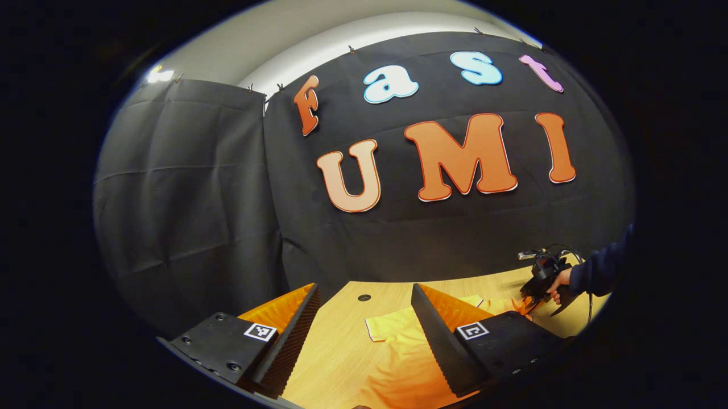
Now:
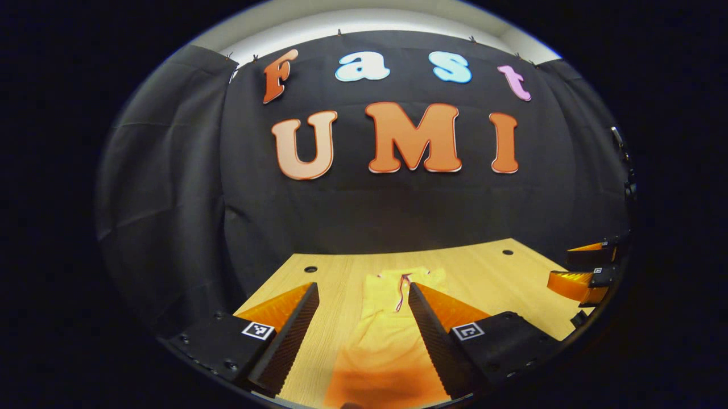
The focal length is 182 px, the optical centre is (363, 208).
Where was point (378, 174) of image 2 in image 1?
[429, 203]
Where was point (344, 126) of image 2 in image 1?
[386, 154]
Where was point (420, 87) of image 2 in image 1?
[454, 97]
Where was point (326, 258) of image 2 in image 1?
[381, 286]
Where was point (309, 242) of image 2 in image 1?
[366, 272]
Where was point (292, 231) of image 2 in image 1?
[349, 261]
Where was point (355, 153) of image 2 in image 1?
[402, 182]
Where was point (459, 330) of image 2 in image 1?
on the gripper
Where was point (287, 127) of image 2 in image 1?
[331, 160]
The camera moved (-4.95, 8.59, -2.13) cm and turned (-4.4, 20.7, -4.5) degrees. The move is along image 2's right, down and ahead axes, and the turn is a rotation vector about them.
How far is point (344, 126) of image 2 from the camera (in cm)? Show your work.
Match in image 1: (386, 154)
Lens distortion: too large to triangulate
Depth ≈ 65.6 cm
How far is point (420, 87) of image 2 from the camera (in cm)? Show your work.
Match in image 1: (454, 97)
Lens distortion: too large to triangulate
Depth ≈ 57.4 cm
